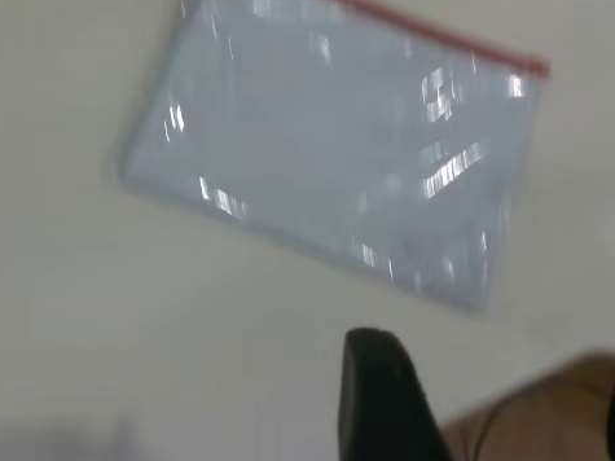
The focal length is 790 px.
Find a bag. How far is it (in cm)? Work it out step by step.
Location: (345, 128)
Edge pixels: (163, 53), (516, 182)
Size in the image = √((516 - 163)² + (182 - 53)²) = 376 px
True size ≈ 31.7 cm
Distance = focal length · true size / size in the image = 790 · 31.7 / 376 = 66.6 cm
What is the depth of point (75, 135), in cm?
62.8
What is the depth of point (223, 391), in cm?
59.3
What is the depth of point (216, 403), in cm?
58.9
